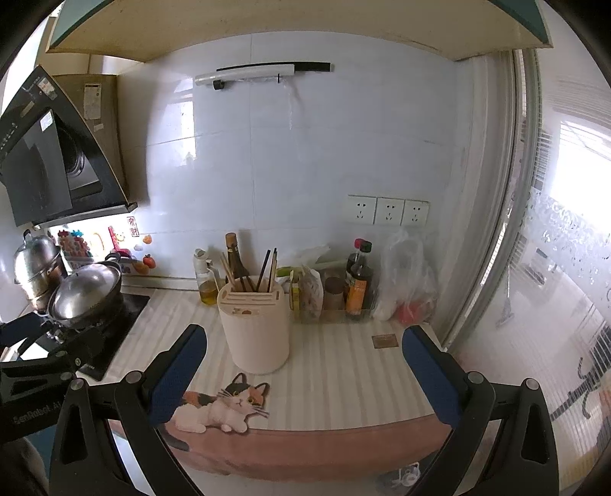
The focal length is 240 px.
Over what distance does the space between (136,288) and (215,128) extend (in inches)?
27.36

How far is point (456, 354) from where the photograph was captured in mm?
664

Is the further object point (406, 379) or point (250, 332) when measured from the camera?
point (406, 379)

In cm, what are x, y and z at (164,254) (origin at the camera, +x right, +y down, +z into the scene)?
(-50.1, -1.8, 74.0)

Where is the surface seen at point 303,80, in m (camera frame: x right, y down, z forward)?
(-0.001, -0.453, 0.471)

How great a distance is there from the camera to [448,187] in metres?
0.609

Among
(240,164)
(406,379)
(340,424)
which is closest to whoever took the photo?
(340,424)

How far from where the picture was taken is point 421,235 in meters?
0.700

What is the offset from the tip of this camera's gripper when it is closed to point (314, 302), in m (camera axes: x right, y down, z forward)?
(0.027, 0.084, 0.526)

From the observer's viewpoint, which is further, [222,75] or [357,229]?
[357,229]

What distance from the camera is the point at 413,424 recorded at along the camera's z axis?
1.295ft

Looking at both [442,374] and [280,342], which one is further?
[280,342]

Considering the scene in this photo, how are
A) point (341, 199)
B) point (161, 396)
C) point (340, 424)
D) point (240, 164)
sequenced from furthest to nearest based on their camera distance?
point (341, 199), point (240, 164), point (340, 424), point (161, 396)

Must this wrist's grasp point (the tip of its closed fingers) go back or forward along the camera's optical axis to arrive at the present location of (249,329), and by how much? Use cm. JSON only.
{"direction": "forward", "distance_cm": 31.9}

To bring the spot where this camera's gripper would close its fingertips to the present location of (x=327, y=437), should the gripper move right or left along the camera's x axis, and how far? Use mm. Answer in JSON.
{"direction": "right", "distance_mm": 48}

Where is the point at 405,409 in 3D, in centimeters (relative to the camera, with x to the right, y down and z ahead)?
(23.7, 35.1, 43.1)

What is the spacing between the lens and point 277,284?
525mm

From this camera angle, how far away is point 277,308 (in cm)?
46.5

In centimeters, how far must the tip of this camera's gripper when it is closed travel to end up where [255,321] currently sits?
33.7

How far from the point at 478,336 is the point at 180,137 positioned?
1.077m

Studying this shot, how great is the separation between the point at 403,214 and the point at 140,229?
88.3 cm

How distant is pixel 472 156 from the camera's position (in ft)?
1.555

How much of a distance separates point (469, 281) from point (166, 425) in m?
0.901

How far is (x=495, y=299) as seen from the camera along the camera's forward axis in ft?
1.679

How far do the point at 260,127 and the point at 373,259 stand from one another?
477mm

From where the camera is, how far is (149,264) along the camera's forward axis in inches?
29.96

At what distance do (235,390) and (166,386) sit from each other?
1.651ft
